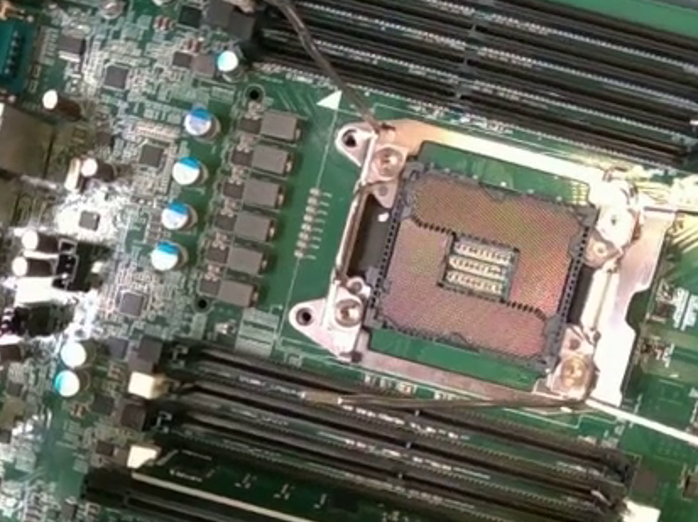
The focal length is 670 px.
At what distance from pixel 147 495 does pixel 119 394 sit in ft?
0.11

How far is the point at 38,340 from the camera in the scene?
21.1 centimetres

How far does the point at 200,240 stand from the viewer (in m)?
0.21

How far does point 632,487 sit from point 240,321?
125 millimetres

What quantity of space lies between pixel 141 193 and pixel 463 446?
0.419 feet

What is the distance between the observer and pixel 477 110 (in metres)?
0.20

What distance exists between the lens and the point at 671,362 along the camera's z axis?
201mm

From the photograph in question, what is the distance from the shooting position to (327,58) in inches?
8.06

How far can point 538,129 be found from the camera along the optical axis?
0.20m

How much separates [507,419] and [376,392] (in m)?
0.04

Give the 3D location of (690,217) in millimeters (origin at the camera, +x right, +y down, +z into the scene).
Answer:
(103, -13, 201)

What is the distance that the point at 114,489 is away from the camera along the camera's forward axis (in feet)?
0.65

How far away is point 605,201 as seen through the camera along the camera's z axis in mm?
201

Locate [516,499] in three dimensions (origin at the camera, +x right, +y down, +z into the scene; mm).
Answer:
(51, 73, 198)

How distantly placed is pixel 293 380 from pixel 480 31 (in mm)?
119

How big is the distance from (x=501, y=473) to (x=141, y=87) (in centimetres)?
16.3

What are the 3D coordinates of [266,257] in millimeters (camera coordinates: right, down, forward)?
(-25, -1, 205)

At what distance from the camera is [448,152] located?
20.5 centimetres
